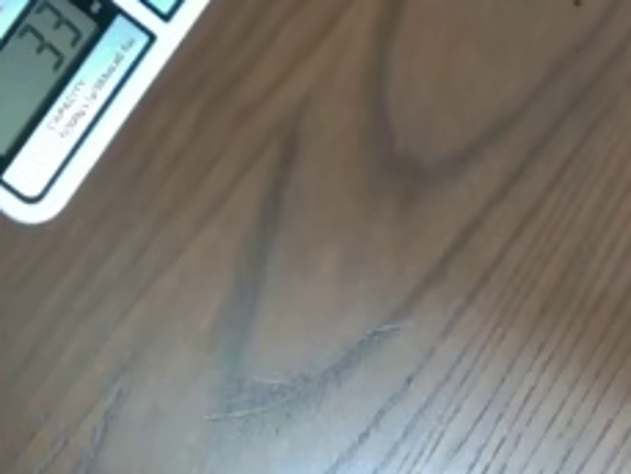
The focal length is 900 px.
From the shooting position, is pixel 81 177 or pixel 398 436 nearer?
pixel 81 177

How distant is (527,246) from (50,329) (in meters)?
0.171

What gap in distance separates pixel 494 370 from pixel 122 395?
0.431 ft

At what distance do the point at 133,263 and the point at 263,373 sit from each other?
0.187 ft

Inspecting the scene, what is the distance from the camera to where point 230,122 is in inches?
12.08

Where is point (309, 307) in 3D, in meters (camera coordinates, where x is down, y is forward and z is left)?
(0.024, 0.310, 0.003)

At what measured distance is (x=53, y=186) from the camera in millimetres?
268

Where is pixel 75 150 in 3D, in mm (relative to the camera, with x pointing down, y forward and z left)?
(-27, 271, 74)

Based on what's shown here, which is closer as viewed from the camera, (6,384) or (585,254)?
(6,384)

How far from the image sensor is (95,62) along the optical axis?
276 mm

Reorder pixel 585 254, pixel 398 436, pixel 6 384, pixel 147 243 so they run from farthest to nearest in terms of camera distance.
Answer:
pixel 585 254 → pixel 398 436 → pixel 147 243 → pixel 6 384

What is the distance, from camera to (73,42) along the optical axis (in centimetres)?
27.3

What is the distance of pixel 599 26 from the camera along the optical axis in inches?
14.26

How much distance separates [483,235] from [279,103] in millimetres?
86

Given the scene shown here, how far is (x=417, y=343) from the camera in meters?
0.323

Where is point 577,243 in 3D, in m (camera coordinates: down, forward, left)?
(0.003, 0.349, -0.089)

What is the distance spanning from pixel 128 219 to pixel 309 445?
3.83 inches

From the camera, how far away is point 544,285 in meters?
0.343

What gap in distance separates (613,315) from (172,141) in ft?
0.560

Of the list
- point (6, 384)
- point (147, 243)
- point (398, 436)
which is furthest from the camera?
point (398, 436)

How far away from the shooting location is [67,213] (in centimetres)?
28.3

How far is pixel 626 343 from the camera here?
0.352m

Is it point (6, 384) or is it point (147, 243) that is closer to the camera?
point (6, 384)
